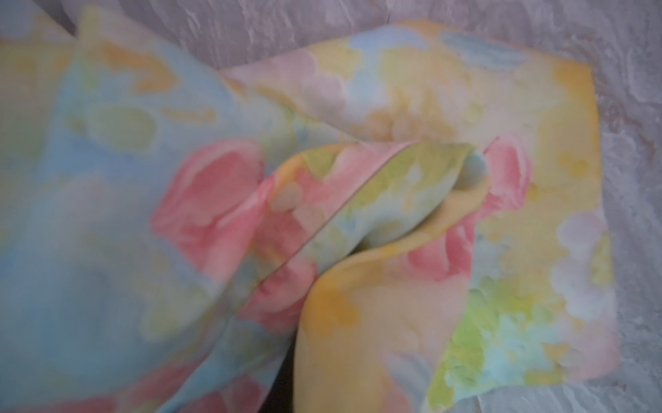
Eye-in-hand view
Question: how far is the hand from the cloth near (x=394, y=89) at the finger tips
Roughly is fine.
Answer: Roughly 0.09 m.

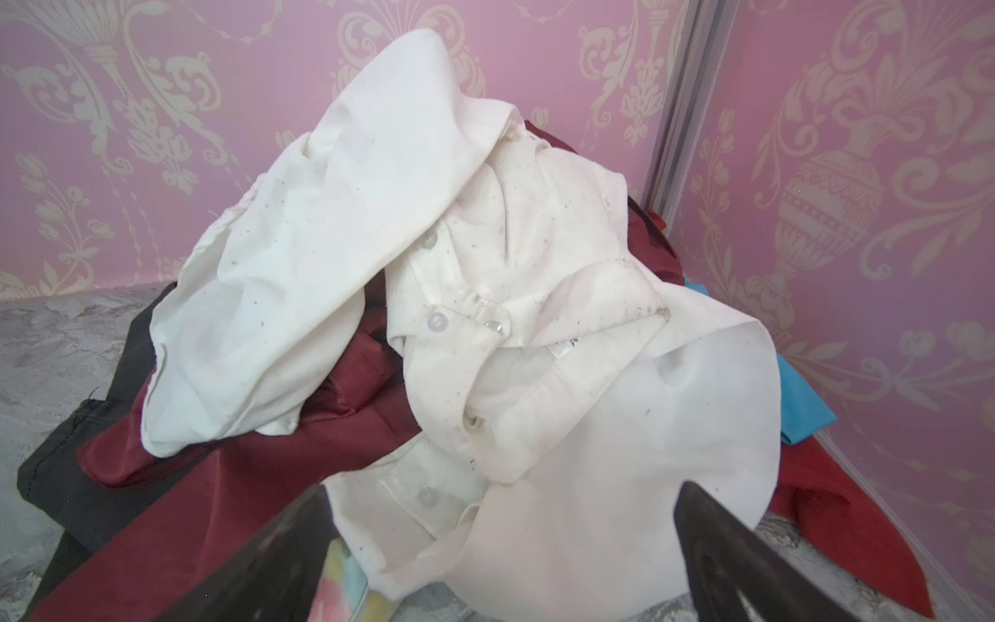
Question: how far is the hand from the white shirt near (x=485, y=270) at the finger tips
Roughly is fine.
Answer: Roughly 0.14 m.

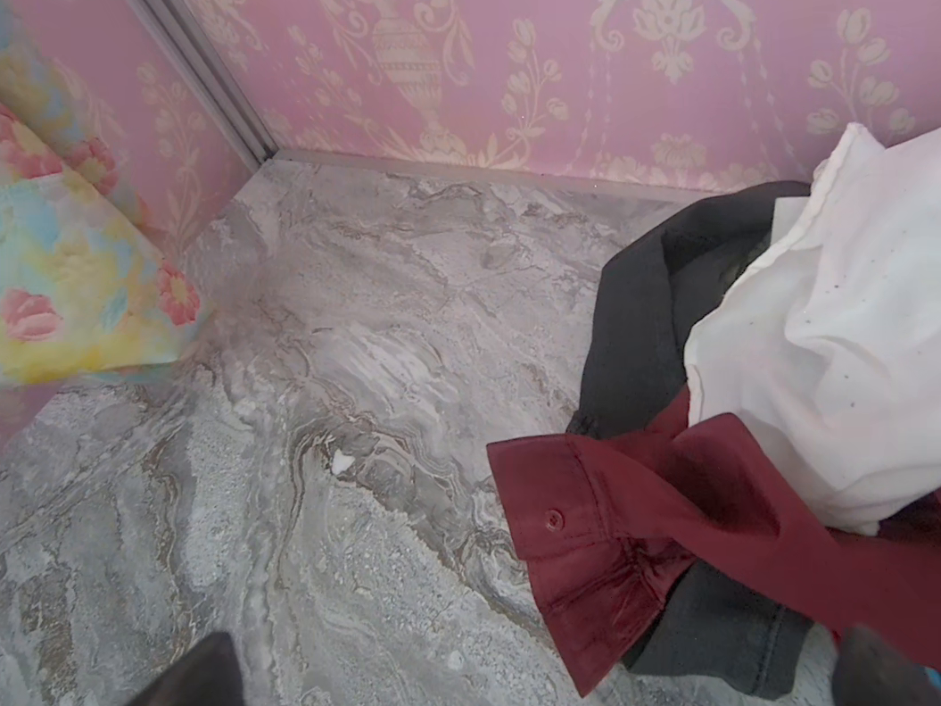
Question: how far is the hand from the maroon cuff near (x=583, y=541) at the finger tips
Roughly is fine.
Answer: Roughly 0.24 m.

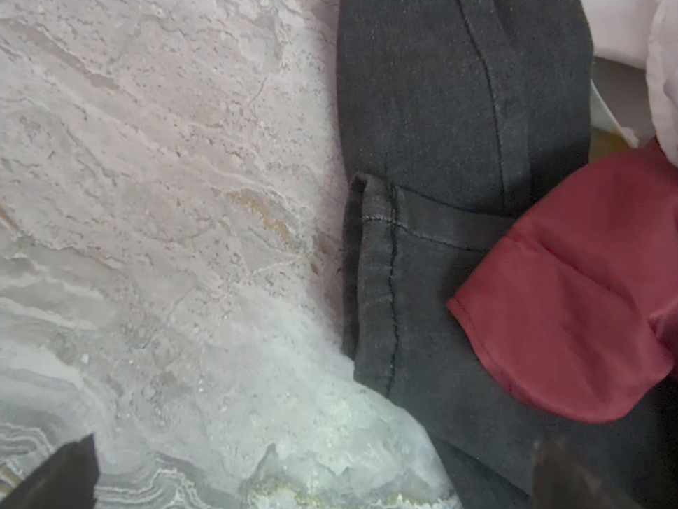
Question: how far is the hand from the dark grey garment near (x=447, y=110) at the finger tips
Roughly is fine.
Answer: Roughly 0.14 m.

